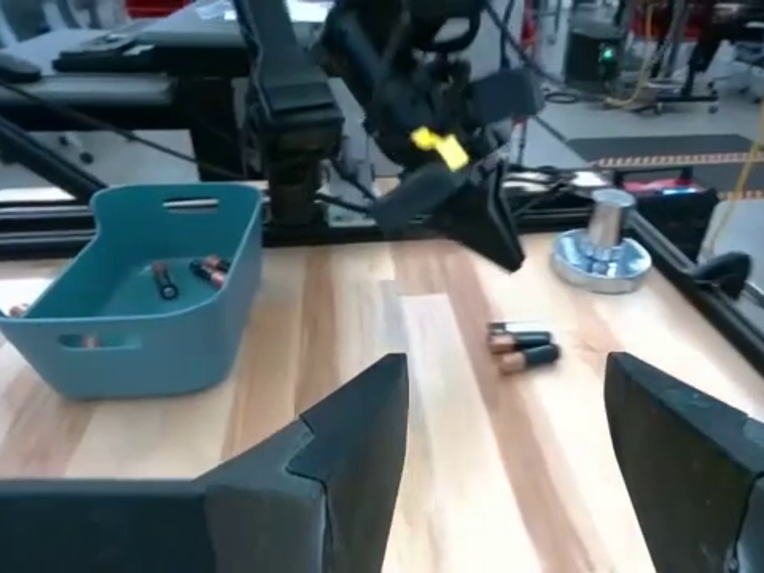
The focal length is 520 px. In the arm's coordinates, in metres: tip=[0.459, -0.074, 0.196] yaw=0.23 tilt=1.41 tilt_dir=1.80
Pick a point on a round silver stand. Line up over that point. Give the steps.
Round silver stand: pixel (600, 260)
Where the gripper would land: below the picture
Error right in the picture ≈ 0.138 m
Error up in the picture ≈ 0.370 m
Picture right, in the arm's axes = (cos(yaw), sin(yaw)) = (cos(0.23), sin(0.23)) = (0.974, 0.228)
Picture up, in the arm's axes = (-sin(yaw), cos(yaw)) = (-0.228, 0.974)
Move = error right × picture right + error up × picture up = 0.138 × (0.974, 0.228) + 0.370 × (-0.228, 0.974) = (0.050, 0.392) m
Goal = tip + move = (0.459, -0.074) + (0.050, 0.392) = (0.509, 0.318) m
Length of the move = √(0.050² + 0.392²) = 0.395 m
Lined up before the move (within 0.02 m)? 0.395 ≥ 0.02, so no
